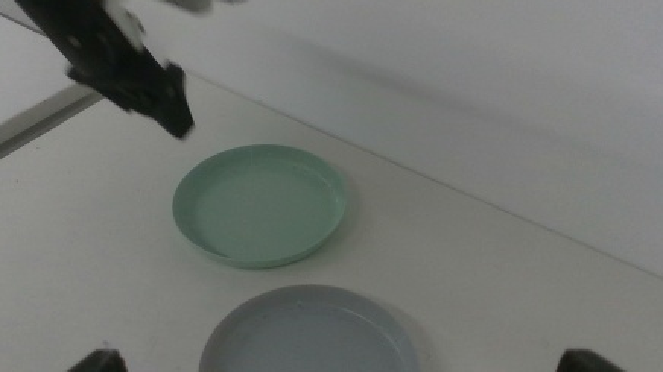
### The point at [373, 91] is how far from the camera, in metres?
0.77 metres

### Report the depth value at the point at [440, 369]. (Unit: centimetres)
60 centimetres

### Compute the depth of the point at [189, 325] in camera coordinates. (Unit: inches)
25 inches

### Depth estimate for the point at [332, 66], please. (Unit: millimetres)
783 millimetres

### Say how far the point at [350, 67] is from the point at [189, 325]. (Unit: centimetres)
33 centimetres

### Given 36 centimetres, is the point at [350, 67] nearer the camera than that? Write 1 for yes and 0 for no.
0

